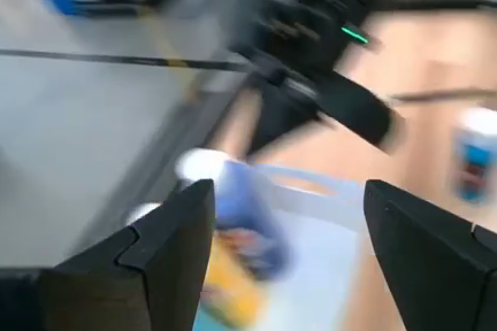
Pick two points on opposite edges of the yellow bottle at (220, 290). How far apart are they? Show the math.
Actual size ≈ 4.3 cm
Edges: (204, 305), (245, 270)
Size in pixels = √((245 − 204)² + (305 − 270)²) = 54 px
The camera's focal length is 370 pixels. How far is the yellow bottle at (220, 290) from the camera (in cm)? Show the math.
Distance from the camera = focal length × actual size / size in pixels = 370 × 4.3 / 54 = 29.5 cm
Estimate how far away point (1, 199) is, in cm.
197.0
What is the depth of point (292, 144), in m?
0.474
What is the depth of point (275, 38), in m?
0.260
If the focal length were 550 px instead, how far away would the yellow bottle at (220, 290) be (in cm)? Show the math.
Distance from the camera = focal length × actual size / size in pixels = 550 × 4.3 / 54 = 43.8 cm
